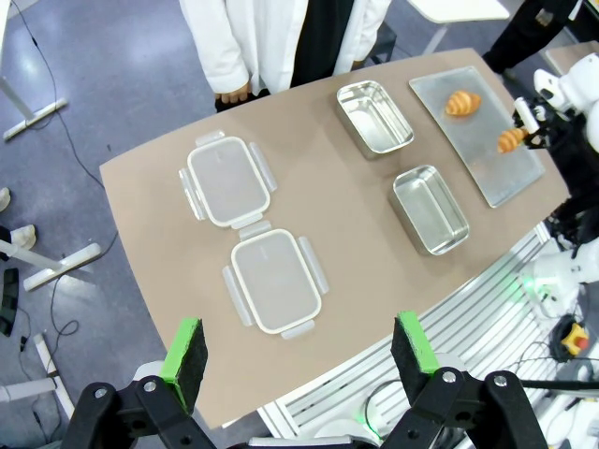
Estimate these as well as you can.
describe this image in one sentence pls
A wrist camera view of a brown table with two steel containers, two clear-topped lids and a metal tray of croissants, with a gripper's green-tipped fingers at the bottom and a person in a white coat standing across the table.

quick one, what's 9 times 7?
It's 63

Where along the depth axis is the table near x=356, y=243, counting from the camera? Use a full sentence.
The table near x=356, y=243 appears at a camera distance of 69.2 cm.

Depth check: which is nearer the camera, pixel x=303, y=403 or pixel x=137, y=99? Use a full sentence.
Between pixel x=303, y=403 and pixel x=137, y=99, the lens is nearest to pixel x=303, y=403.

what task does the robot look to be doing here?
It looks like croissants are being packed from a tray into metal containers that will then get lids.

Distance of pixel x=30, y=267 from the lens? Use a full sentence.
The camera is separated from pixel x=30, y=267 by 134.1 cm.

Could you work out the distance between the table near x=356, y=243 and pixel x=232, y=172? Use a full sentence.
The direct distance between the table near x=356, y=243 and pixel x=232, y=172 works out to 29.5 cm.

